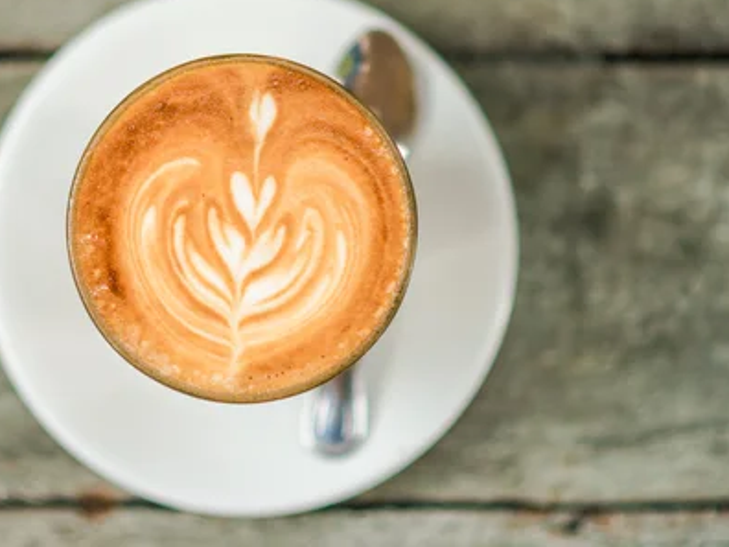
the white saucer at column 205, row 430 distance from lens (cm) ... 43
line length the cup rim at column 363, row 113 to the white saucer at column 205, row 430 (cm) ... 10
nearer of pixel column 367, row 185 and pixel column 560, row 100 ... pixel column 367, row 185
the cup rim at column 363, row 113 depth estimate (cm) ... 39
